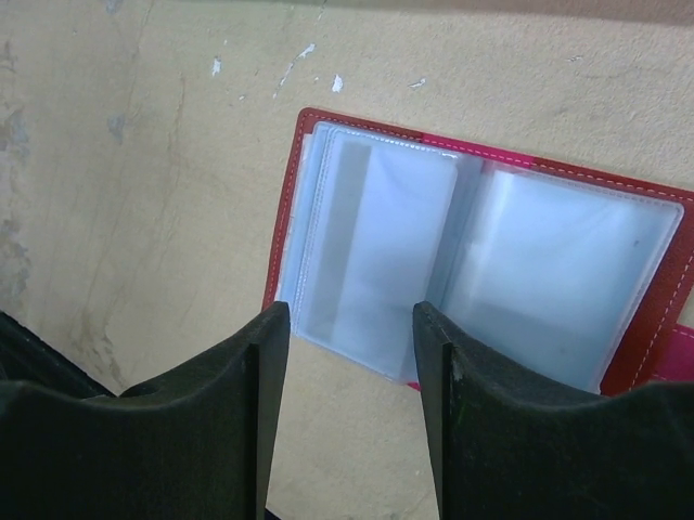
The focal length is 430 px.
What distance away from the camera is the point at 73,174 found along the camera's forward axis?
10.99 inches

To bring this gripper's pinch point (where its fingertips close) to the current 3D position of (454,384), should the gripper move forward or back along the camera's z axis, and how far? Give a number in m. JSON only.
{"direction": "back", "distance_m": 0.061}

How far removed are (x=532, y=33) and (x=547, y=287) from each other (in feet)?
0.292

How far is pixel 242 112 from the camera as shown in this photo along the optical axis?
0.683 feet

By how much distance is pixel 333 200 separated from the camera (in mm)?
179

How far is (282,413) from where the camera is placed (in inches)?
8.93

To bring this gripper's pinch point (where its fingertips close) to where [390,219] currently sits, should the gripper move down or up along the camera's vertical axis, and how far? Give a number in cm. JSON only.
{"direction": "up", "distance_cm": 3.4}

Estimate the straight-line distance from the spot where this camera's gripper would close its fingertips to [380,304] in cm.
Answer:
2.9

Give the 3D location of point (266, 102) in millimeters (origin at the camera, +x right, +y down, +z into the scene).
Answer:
(-42, -77, 201)

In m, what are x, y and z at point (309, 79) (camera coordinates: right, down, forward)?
(-0.020, -0.083, 0.189)

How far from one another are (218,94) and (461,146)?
12.7 centimetres

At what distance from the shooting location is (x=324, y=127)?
17.8 cm

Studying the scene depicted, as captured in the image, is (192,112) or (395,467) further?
(192,112)

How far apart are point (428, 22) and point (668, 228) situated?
112mm

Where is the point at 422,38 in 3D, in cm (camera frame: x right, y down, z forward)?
(2.6, -8.8, 16.4)

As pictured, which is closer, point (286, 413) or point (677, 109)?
point (677, 109)

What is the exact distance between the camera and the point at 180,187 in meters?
0.235

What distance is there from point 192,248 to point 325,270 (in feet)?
0.314

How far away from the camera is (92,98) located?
258 millimetres

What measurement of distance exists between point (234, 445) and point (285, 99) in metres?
0.160

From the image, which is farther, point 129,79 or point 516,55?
point 129,79

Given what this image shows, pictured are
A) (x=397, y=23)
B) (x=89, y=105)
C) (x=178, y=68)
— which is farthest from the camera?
(x=89, y=105)

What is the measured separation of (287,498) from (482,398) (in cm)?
20.4

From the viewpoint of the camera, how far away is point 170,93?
0.228 meters

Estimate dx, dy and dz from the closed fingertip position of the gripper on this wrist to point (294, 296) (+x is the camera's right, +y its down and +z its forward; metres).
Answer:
(-0.026, -0.002, 0.047)

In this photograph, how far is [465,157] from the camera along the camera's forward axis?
0.513ft

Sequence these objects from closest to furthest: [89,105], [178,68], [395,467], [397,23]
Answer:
1. [397,23]
2. [395,467]
3. [178,68]
4. [89,105]
